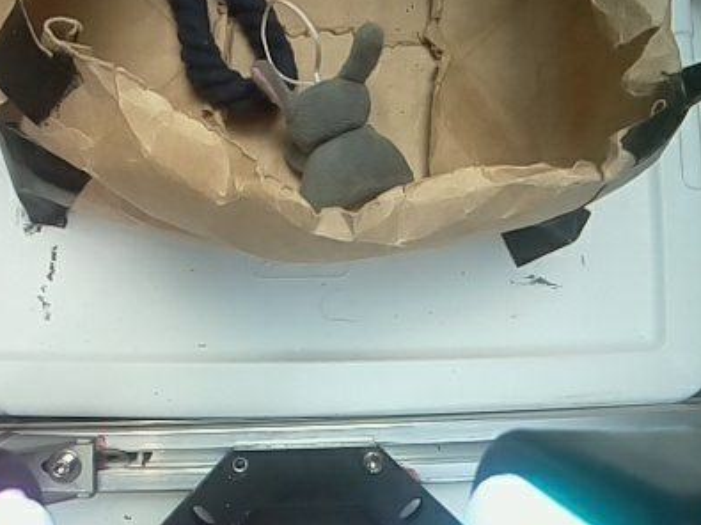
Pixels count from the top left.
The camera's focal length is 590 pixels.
How far apart are the spot at <478, 29> and the spot at <481, 325> in real space, point to point, in centimeters? A rough figure will do. Number only.
15

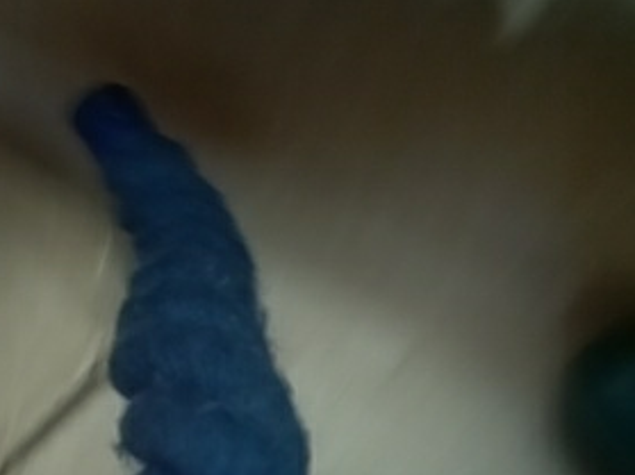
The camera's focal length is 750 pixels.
How far apart are the spot at <308, 237> and the spot at <237, 148> in real space, point to point, in centimeters? A rough figure will do. Number only.
3

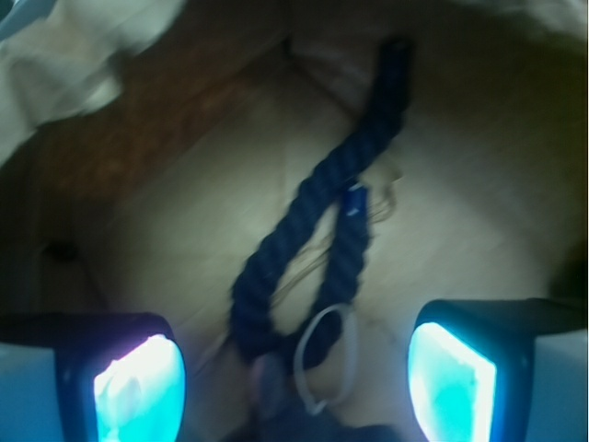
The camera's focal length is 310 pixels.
How far apart are the spot at <155, 81> and the spot at <242, 163> in real space, point to point, in centimeters? A rough figure will do. Number only.
6

